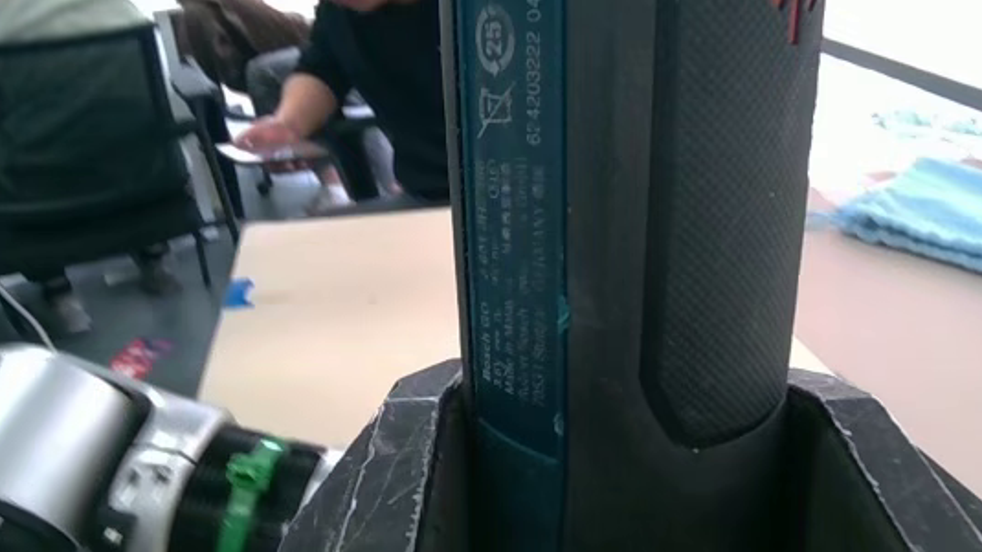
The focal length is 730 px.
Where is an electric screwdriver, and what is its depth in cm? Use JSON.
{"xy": [634, 10], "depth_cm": 5.8}
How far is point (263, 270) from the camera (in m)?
0.572
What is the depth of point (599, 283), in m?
0.065
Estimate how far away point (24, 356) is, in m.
0.240
